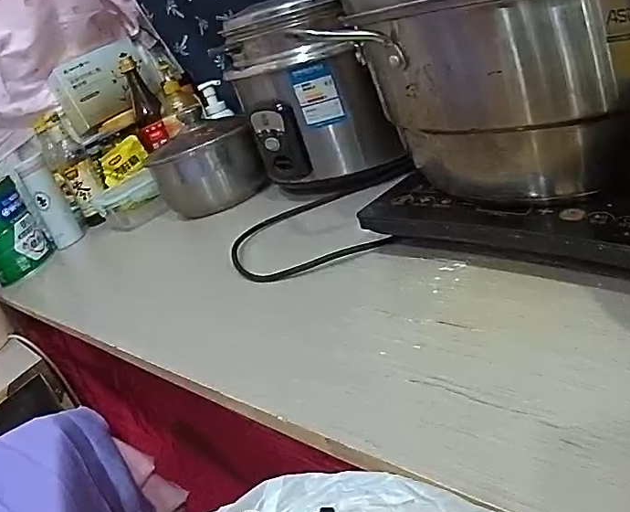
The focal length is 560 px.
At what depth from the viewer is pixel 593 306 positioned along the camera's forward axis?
1.217ft

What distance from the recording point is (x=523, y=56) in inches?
14.25

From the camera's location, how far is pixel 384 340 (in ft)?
1.352

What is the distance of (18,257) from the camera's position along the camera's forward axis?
3.149 ft

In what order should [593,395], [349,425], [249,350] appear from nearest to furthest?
[593,395] < [349,425] < [249,350]

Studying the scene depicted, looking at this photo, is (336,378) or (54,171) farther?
(54,171)

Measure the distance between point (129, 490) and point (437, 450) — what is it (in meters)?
0.394

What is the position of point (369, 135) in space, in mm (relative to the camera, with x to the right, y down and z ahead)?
(67, -151, 692)

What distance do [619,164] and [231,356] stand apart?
35.5cm

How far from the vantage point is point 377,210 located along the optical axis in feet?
1.714

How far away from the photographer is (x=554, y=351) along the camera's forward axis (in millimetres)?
344

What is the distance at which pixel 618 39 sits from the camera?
349mm

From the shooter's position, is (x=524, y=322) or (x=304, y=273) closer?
(x=524, y=322)

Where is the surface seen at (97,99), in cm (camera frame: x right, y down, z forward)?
(-46.6, -36.6, 116.0)

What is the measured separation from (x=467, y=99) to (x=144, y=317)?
399mm

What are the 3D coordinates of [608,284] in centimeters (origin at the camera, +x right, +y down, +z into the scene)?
(22.1, 1.1, 38.8)

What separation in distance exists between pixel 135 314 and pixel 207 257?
0.117 metres

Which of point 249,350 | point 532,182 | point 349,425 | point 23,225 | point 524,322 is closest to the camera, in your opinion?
point 349,425

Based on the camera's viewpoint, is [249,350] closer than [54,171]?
Yes

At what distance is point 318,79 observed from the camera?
2.151 feet

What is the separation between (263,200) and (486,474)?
0.600 meters

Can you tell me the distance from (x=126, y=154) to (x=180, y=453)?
58.1 centimetres

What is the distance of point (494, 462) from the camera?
0.279 meters
